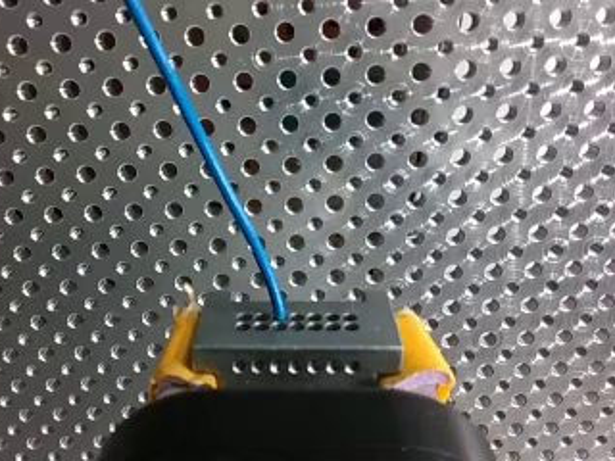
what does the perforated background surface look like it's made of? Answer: It looks like shiny bare metal.
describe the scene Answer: A dark grey rectangular block with rows of holes sits at the bottom center between two yellow pads, with a blue wire running up from it. A rounded black part fills the bottom edge. Behind it all is a shiny surface covered in round holes.
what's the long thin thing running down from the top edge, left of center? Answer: A blue wire or cable
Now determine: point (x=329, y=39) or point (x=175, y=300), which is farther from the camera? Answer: It would be point (x=175, y=300).
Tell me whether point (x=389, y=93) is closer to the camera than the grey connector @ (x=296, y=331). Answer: No.
